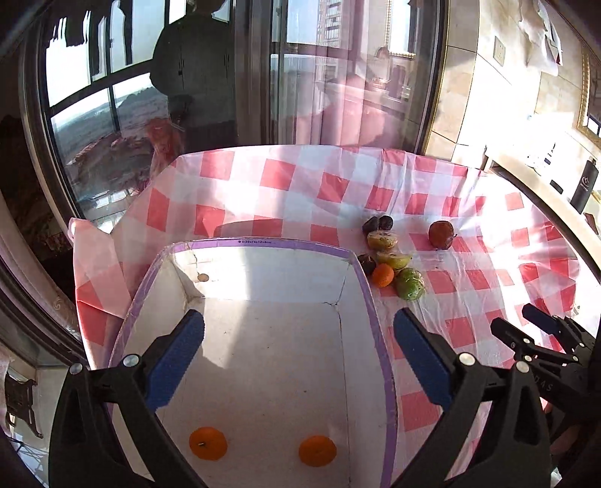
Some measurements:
- What's the front-to-back distance from point 106,301 to point 217,351, relative to the camera?
- 4.5 in
- What's the front-to-back distance from point 388,385 to point 319,360, relative to the camera?
- 4.7 in
- Between point 144,192 and point 456,339, which is further from where the shot was taken?
- point 456,339
- Report the depth value at point 173,207.
- 13.3 in
- How far from point 173,207 is point 319,360?
- 12.8 in
- Tell me how far it is between point 144,192 and point 456,339.
- 20.6 in
